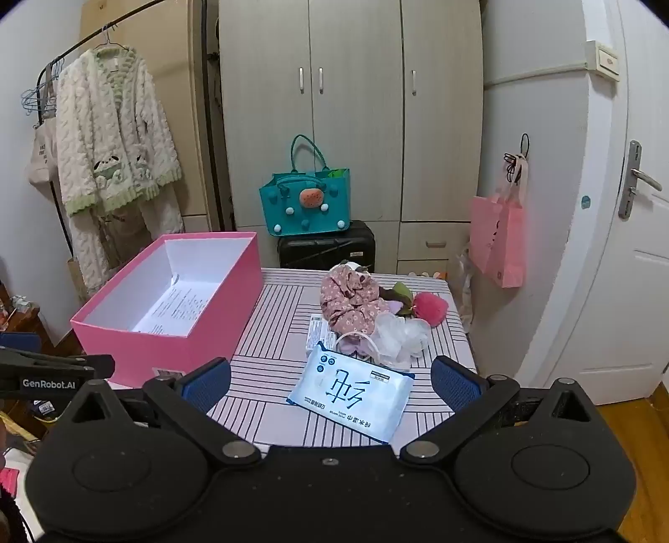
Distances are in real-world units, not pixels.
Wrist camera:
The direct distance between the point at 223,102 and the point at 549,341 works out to 139.4 cm.
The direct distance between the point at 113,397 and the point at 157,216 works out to 136.7 cm.
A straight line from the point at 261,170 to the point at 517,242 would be 93.7 cm long.
